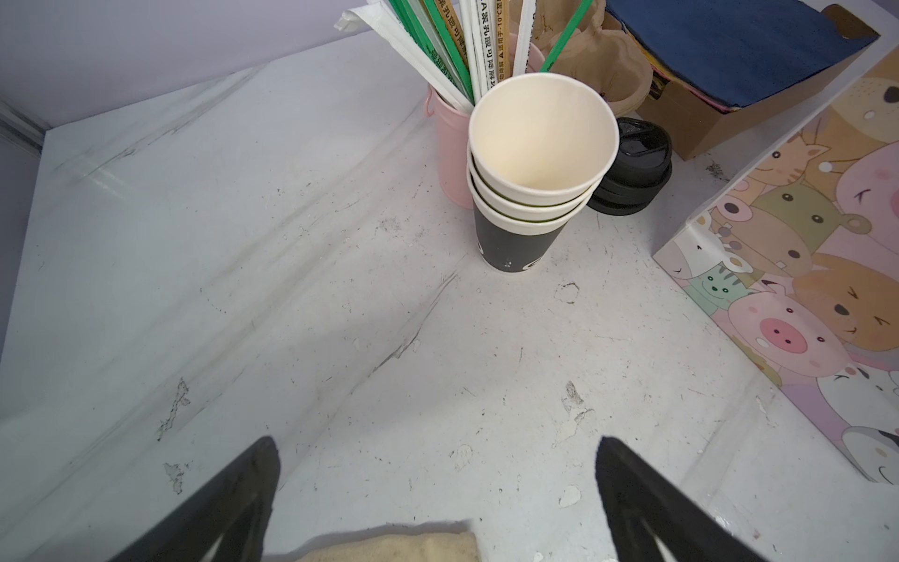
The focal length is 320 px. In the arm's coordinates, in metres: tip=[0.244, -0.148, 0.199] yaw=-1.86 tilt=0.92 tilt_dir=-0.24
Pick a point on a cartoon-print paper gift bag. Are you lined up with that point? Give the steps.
Cartoon-print paper gift bag: pixel (784, 260)
Spot straight below the gripper: (457, 446)
Offset right in the image ≈ 0.218 m
Offset up in the image ≈ 0.101 m
Image right, in the arm's axes = (cos(yaw), sin(yaw)) = (cos(-1.86), sin(-1.86)) = (-0.285, -0.958)
Image up, in the arm's axes = (-sin(yaw), cos(yaw)) = (0.958, -0.285)
Move = offset right × image right + offset up × image up = 0.218 × (-0.285, -0.958) + 0.101 × (0.958, -0.285) = (0.035, -0.238) m
Goal = tip + move = (0.244, -0.148) + (0.035, -0.238) = (0.279, -0.386) m
Distance to move = √(0.035² + (-0.238)²) = 0.241 m
Lined up (within 0.02 m)? 0.241 ≥ 0.02, so no
